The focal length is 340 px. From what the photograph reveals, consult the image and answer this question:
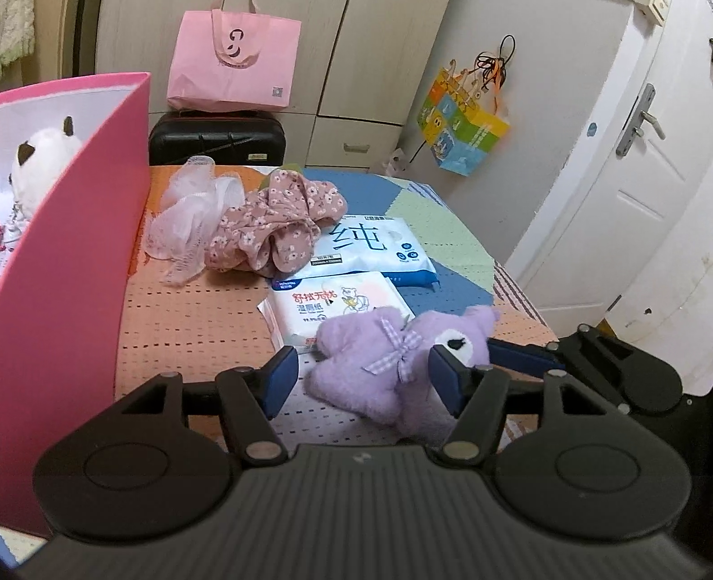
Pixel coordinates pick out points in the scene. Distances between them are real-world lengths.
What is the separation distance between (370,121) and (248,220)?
41.02 inches

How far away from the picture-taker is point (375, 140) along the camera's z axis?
3.686 ft

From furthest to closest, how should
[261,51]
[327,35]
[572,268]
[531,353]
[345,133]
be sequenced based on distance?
[345,133]
[572,268]
[327,35]
[261,51]
[531,353]

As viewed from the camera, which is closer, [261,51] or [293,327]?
[293,327]

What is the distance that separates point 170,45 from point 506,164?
3.050 ft

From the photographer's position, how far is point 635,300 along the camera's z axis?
1152 millimetres

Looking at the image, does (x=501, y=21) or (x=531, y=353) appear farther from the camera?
(x=501, y=21)

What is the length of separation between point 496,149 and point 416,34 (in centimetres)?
50.0

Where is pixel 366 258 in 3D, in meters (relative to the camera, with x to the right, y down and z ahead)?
(0.007, -0.022, 0.232)

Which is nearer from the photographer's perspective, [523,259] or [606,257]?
[523,259]

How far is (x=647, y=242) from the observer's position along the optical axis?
3.055 ft

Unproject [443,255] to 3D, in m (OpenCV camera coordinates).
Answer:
(0.081, -0.031, 0.305)

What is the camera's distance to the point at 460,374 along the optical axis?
0.108 meters

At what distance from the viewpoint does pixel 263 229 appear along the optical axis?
0.166 metres

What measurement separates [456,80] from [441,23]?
386mm

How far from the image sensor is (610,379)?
14.1 cm

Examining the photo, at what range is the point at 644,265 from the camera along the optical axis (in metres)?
1.064

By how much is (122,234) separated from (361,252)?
0.162 meters

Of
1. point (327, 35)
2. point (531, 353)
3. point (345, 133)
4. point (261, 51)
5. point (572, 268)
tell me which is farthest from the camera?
point (345, 133)

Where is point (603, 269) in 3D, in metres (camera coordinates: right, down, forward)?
(0.880, -0.064, 0.961)

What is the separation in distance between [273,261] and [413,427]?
0.122 metres

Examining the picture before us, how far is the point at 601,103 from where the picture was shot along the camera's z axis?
0.483 metres

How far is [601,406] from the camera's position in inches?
2.66
